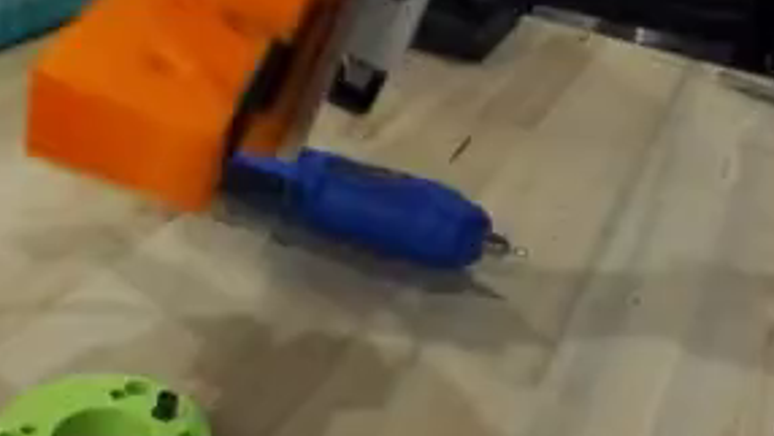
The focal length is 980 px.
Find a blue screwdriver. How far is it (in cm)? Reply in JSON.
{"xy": [399, 215], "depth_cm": 53.1}
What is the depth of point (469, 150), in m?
0.69
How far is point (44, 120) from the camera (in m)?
0.19
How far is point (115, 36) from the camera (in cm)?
20.7
